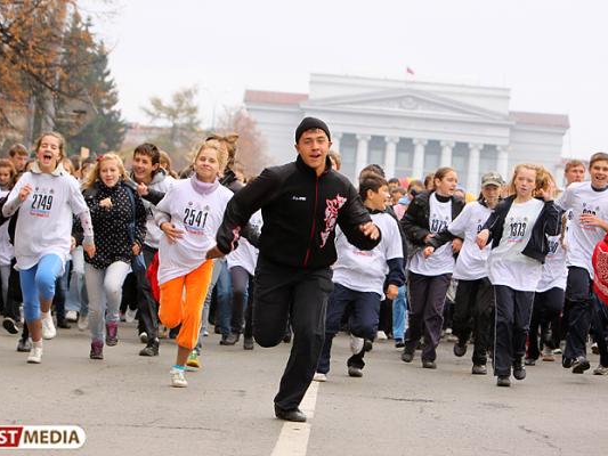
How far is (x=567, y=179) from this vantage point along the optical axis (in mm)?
15129

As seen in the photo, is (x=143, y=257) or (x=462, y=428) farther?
(x=143, y=257)

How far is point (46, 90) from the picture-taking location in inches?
1029

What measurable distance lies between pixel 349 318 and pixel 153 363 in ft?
6.05

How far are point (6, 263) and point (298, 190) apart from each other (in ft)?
26.8

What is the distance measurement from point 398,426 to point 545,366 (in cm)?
637

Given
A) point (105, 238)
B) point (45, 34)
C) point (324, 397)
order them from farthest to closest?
point (45, 34) → point (105, 238) → point (324, 397)

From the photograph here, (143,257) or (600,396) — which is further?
(143,257)

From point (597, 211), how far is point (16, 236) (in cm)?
596

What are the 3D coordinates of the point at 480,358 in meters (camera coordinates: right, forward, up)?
(1.77, 13.17, -1.31)

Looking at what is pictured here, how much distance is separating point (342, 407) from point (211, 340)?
6275 mm

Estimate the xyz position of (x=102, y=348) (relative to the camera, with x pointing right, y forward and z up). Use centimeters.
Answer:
(-183, 1193, -109)

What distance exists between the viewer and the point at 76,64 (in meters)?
26.8

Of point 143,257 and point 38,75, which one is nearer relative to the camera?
point 143,257

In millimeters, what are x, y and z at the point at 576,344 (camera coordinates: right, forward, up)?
(2700, 13035, -1158)

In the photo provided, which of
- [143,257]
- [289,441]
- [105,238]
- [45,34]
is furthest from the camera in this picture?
[45,34]

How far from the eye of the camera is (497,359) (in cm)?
1172

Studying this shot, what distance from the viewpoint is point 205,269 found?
1049cm

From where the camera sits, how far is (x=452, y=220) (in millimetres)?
14065

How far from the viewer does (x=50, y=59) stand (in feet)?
82.7

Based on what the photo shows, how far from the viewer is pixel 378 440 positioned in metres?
7.81

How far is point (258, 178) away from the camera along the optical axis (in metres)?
8.26

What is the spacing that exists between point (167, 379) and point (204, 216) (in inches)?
53.3
